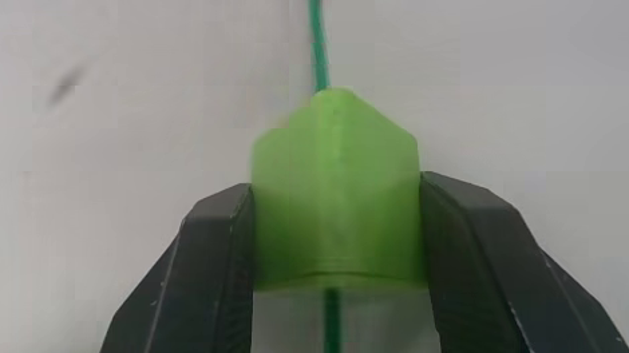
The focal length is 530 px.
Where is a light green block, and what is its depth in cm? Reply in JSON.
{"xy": [335, 195], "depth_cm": 8.1}
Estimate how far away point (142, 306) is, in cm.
6.6
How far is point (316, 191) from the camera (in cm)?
8.3
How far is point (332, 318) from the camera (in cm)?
9.5
